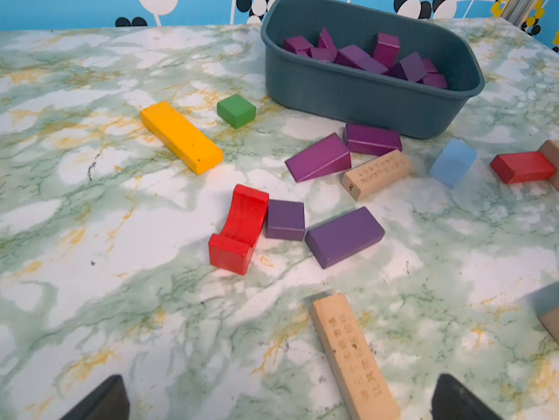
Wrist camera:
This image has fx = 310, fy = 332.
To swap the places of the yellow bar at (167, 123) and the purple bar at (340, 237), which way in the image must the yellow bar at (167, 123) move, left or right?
right

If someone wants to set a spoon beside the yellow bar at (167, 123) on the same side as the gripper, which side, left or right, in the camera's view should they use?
right

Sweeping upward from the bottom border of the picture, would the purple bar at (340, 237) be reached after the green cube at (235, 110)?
no

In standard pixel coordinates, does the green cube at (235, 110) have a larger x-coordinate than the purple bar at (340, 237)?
no

